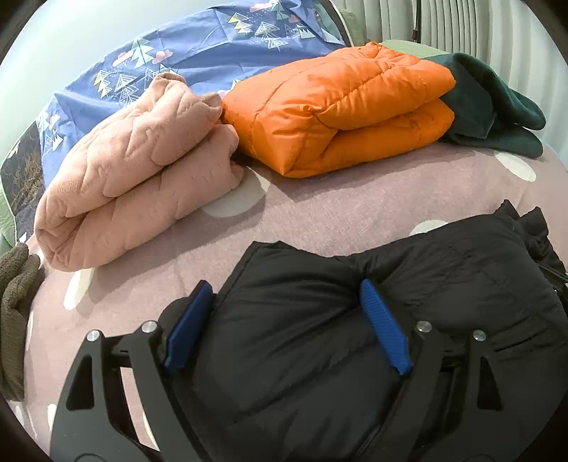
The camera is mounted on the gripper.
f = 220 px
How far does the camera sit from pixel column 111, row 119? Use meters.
Roughly 0.143 meters from the viewpoint.
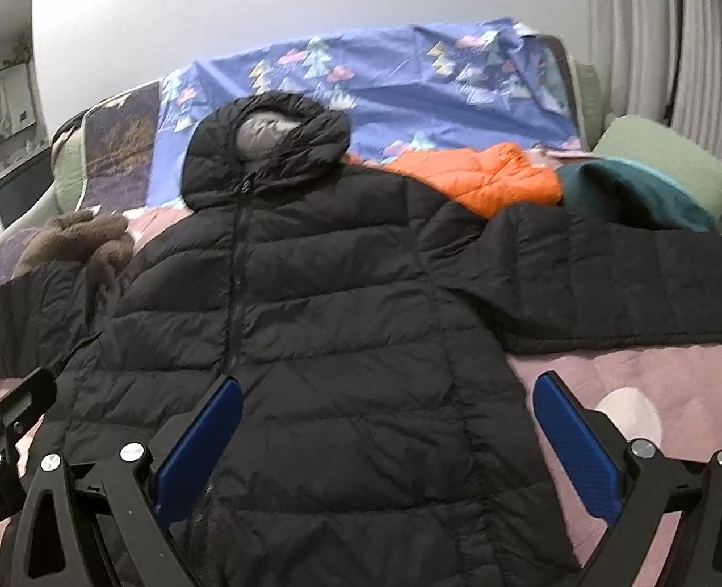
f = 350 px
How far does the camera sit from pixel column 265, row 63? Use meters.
Roughly 0.972 meters from the viewpoint.
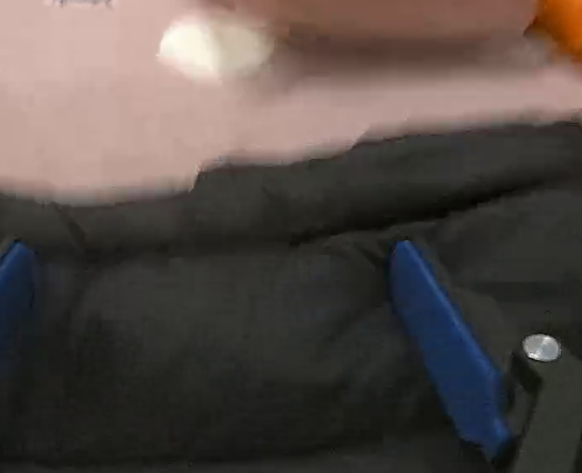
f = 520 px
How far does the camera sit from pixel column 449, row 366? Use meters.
Roughly 0.098 meters from the viewpoint.
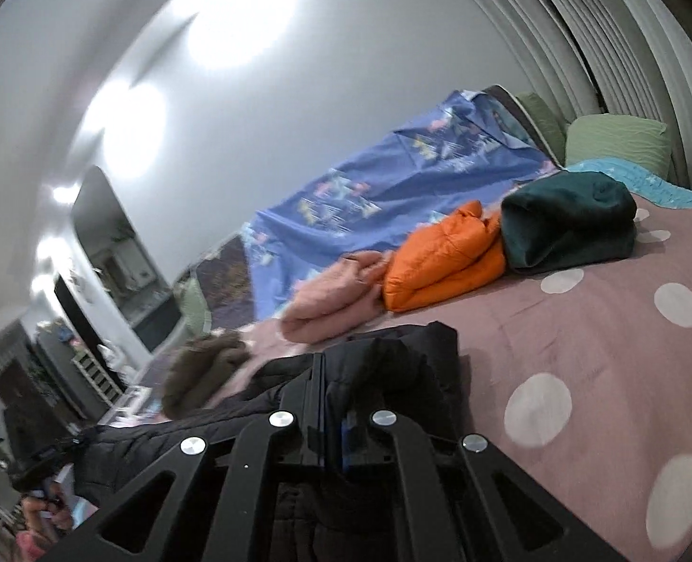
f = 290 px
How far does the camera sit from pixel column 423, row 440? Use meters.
Roughly 0.069 meters from the viewpoint.
